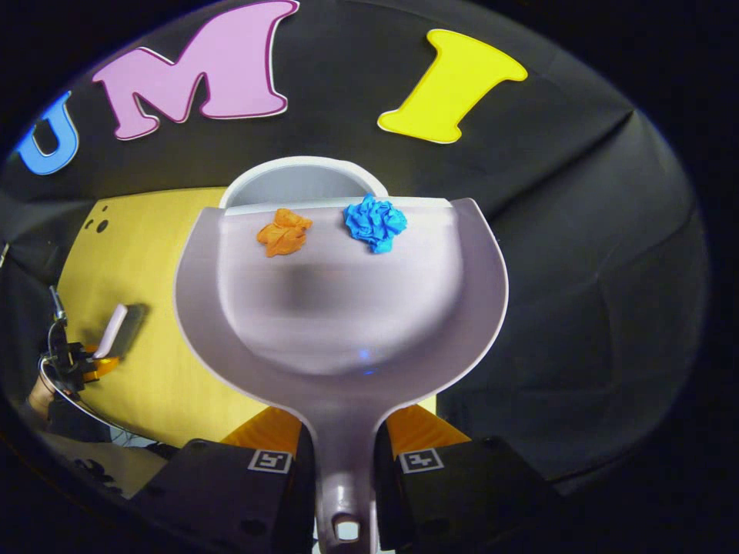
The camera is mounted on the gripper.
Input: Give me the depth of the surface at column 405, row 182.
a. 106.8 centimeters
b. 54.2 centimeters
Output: b.
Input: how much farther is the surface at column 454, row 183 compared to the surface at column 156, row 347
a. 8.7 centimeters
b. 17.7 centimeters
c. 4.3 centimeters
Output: b.
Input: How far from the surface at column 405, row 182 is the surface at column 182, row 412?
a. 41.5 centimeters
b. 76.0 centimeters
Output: b.
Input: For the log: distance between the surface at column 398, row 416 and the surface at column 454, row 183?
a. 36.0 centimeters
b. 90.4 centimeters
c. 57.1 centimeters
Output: c.
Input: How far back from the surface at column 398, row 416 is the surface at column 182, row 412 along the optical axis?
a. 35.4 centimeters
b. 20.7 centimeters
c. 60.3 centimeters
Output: b.
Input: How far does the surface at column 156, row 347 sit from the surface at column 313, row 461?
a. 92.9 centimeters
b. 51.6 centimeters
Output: b.
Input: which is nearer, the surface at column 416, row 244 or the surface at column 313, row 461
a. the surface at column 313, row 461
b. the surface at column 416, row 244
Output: a.
